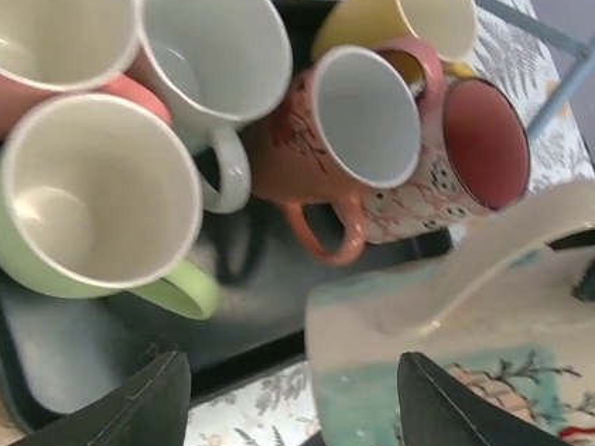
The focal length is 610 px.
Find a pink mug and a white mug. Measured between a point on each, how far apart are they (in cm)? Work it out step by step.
Pink mug: pixel (409, 211), depth: about 39.5 cm
White mug: pixel (212, 62), depth: about 37.7 cm
Offset in the image plane: about 15.4 cm
Depth offset = 39.5 - 37.7 = 1.8 cm
Straight-line distance = sqrt(offset in the image plane^2 + depth offset^2) = sqrt(15.4^2 + 1.8^2) = 15.5 cm
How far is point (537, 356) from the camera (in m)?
0.20
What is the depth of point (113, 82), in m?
0.27
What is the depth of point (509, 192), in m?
0.39
